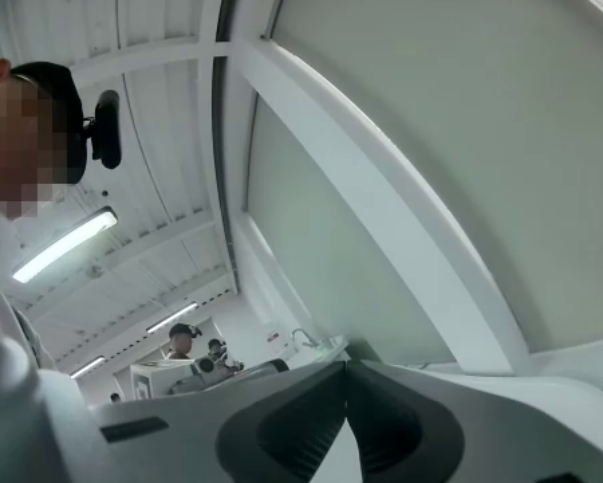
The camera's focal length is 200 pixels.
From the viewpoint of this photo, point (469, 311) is 18.1 inches away.
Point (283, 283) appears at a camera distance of 83.5 inches.
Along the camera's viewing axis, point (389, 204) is 23.6 inches out.
